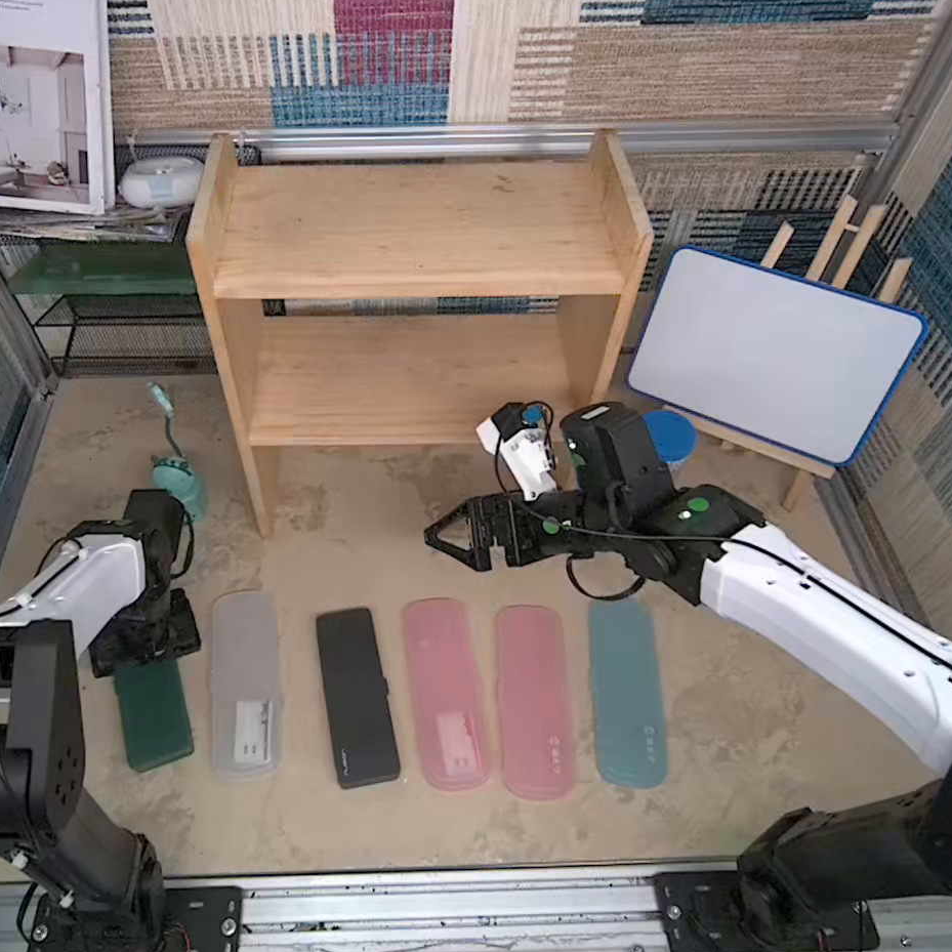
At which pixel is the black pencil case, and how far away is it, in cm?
(361, 716), 86.4 cm
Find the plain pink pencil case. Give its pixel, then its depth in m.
(533, 677), 0.910 m
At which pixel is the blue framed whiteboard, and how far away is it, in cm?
(718, 327), 95.0 cm
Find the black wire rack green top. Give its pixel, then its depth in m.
(101, 309), 1.171 m
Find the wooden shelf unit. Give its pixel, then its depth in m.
(345, 302), 1.193 m
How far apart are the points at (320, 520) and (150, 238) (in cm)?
42.6
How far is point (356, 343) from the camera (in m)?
0.96
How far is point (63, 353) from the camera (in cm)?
114.2
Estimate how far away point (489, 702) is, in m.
0.89
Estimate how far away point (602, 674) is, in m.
0.91
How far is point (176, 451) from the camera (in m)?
1.01
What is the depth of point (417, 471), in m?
1.10
